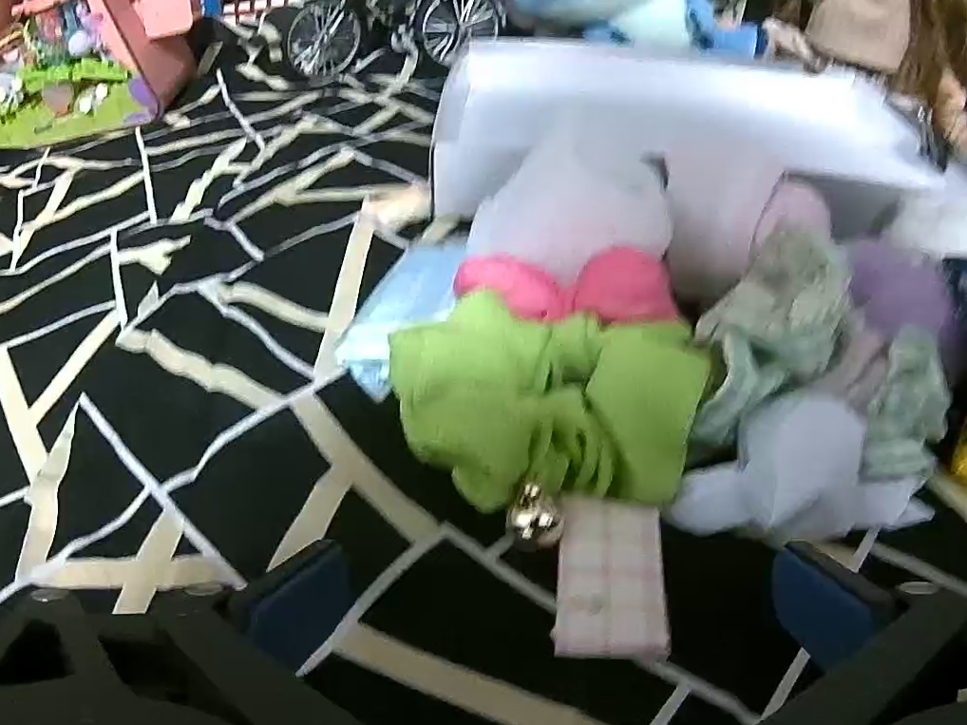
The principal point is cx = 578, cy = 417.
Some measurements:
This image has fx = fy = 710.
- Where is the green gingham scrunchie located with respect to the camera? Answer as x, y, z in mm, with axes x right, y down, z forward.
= (63, -16, 185)
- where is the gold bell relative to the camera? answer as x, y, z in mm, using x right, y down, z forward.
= (-7, 33, 169)
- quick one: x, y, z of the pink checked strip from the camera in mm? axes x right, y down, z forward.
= (11, 49, 162)
